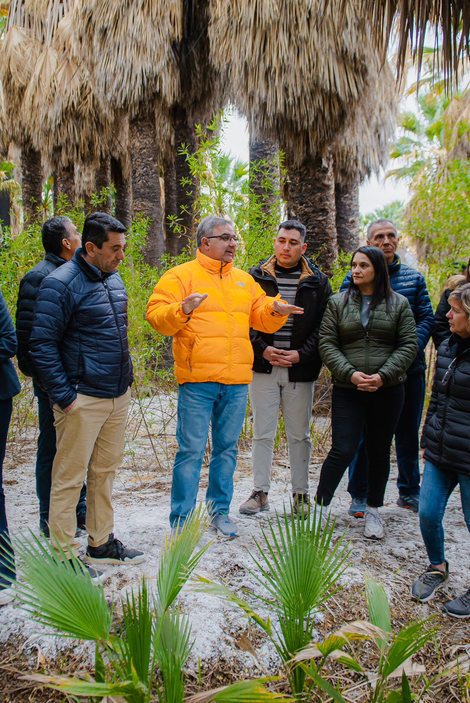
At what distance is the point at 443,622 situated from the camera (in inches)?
116

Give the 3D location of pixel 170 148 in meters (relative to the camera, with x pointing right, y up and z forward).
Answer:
(-1.21, 3.77, 10.44)

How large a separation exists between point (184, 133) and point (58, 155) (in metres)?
3.17

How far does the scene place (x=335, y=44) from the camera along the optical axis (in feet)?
20.7

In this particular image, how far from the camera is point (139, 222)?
6.22 metres

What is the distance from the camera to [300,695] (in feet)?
7.23

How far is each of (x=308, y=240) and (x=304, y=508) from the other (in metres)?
4.53

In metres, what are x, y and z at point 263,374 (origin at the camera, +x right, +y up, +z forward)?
(0.20, -0.17, 4.10)

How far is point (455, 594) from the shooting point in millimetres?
3194

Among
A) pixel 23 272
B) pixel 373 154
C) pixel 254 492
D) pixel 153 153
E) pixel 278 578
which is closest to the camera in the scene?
pixel 278 578

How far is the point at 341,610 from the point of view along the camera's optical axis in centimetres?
302

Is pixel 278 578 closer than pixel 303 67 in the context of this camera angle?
Yes

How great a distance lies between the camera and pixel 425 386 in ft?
15.0

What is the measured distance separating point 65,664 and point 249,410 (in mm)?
3773

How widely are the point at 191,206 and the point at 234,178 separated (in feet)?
29.8

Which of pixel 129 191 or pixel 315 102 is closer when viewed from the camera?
pixel 315 102

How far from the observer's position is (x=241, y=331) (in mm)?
3660

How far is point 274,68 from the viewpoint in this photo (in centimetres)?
643

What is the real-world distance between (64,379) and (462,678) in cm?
234

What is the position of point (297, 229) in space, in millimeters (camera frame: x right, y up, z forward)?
(440, 867, 4017)

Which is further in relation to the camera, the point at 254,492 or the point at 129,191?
the point at 129,191

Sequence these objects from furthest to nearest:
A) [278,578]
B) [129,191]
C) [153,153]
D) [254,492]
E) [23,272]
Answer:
1. [129,191]
2. [153,153]
3. [23,272]
4. [254,492]
5. [278,578]

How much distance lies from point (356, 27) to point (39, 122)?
7.22 metres
